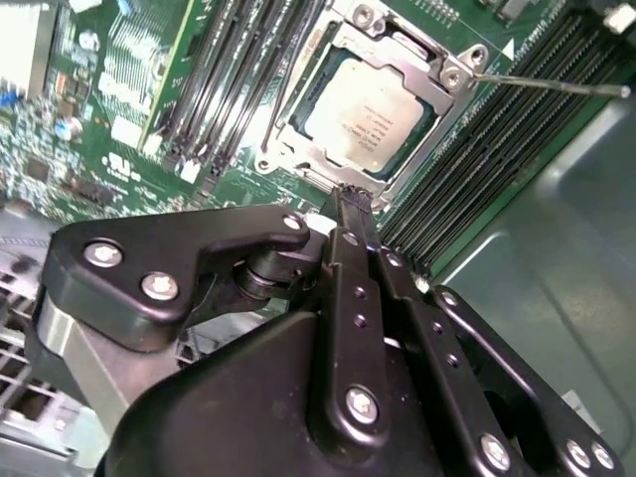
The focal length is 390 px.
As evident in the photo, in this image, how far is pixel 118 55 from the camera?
175 mm

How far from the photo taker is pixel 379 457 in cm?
6.3

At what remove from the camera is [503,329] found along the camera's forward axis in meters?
0.174

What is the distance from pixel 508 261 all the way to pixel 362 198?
86 mm

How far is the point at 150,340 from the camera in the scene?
6.8cm

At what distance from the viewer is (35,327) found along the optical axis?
0.076 m

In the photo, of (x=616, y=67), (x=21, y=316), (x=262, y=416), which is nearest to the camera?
(x=262, y=416)

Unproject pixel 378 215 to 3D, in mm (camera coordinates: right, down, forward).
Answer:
(33, -11, 211)

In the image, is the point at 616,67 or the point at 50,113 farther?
the point at 50,113

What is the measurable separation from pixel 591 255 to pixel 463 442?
122mm

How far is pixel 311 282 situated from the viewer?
114 millimetres

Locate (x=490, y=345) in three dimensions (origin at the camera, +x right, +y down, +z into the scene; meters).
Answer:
(0.047, 0.029, 0.105)

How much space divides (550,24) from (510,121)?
40 millimetres

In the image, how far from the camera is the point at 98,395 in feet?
0.217

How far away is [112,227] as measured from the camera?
0.256 feet

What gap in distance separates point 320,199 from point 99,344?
15.2cm

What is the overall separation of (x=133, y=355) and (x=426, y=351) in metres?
0.058

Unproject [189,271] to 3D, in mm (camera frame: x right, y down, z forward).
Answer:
(-25, 7, 78)

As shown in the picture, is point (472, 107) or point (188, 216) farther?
point (472, 107)

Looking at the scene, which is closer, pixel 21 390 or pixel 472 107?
pixel 472 107

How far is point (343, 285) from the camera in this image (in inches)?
3.64

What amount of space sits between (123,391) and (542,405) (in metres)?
0.087

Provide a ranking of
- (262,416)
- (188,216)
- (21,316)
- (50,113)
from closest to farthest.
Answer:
1. (262,416)
2. (188,216)
3. (50,113)
4. (21,316)
